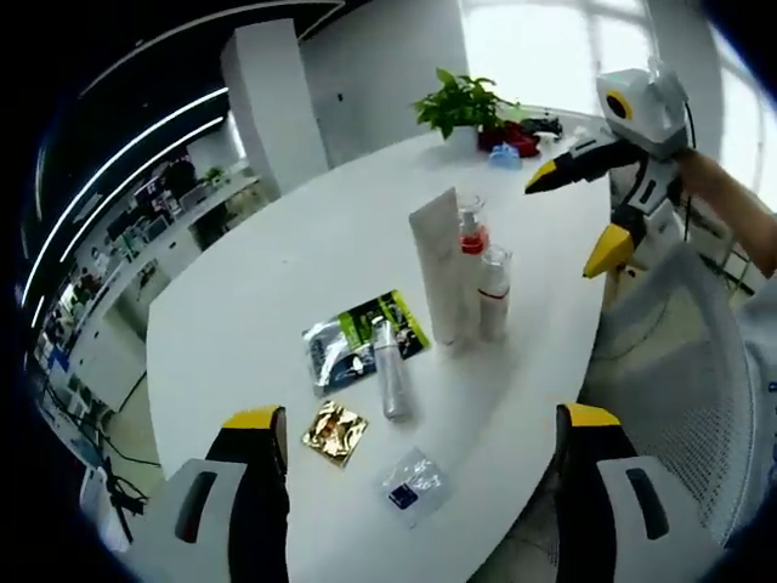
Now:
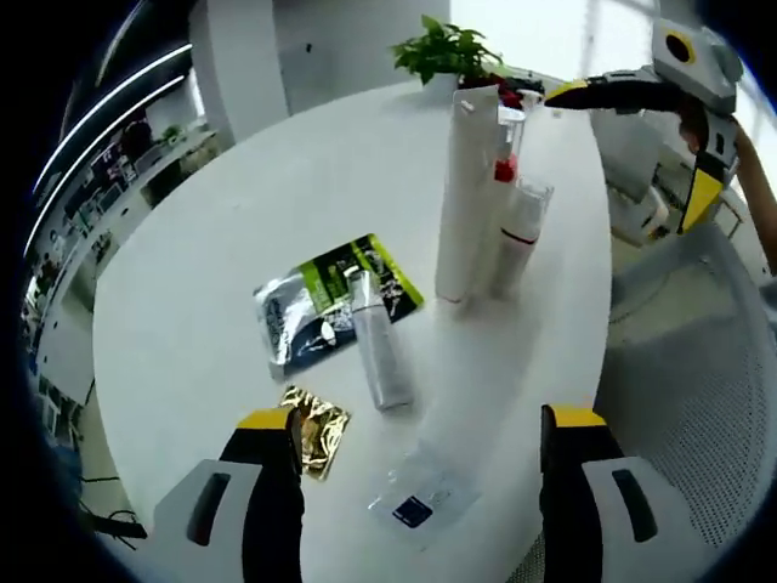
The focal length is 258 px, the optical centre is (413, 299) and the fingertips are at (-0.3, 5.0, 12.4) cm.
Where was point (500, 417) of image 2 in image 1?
[480, 429]
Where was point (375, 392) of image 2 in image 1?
[385, 407]
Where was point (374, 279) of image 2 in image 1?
[393, 327]
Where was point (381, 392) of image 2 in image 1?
[389, 407]
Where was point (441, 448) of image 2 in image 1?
[431, 450]
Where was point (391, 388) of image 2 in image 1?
[396, 404]
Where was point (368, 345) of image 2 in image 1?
[383, 373]
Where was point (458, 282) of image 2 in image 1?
[448, 330]
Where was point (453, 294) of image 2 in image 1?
[446, 338]
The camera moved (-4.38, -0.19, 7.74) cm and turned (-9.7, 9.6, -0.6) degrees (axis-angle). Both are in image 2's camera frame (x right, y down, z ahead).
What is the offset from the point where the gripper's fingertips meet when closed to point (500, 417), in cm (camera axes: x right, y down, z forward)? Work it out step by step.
Match in image 1: (480, 429)
Lens distortion: large, but it mostly cancels out here
With the camera's turn undone = (480, 429) rotated by (9.7, -9.6, 0.6) degrees = (431, 376)
Shift in x = 431 - 500 = -69 px
Pixels from centre = 431 - 413 = 18 px
Depth = (focal length · move right - pixels from centre · move ahead) / shift = (258 · (-4.38) - 18 · 7.74) / (-69) = (-1130.04 - 139.32) / (-69) = -1269.36 / (-69) = 18.4 cm
Right of the camera ≈ 7.0 cm
Down from the camera ≈ 9.5 cm
Offset = (right, down, depth) - fingertips = (7.0, 9.5, 18.4) - (-0.3, 5.0, 12.4) = (7.3, 4.5, 6.0) cm
Would closing now pinch that exact spot? no
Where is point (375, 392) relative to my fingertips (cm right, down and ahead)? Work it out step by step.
Match in image 1: (385, 407)
Lens distortion: small
With the camera's turn undone = (385, 407) rotated by (9.7, -9.6, 0.6) degrees = (342, 361)
Shift in x = 342 - 375 = -33 px
Pixels from centre = 342 - 413 = -71 px
Depth = (focal length · move right - pixels from centre · move ahead) / shift = (258 · (-4.38) - (-71) · 7.74) / (-33) = (-1130.04 - (-549.54)) / (-33) = -580.5 / (-33) = 17.6 cm
Right of the camera ≈ -2.7 cm
Down from the camera ≈ 6.7 cm
Offset = (right, down, depth) - fingertips = (-2.7, 6.7, 17.6) - (-0.3, 5.0, 12.4) = (-2.4, 1.7, 5.2) cm
Would closing now pinch that exact spot? no
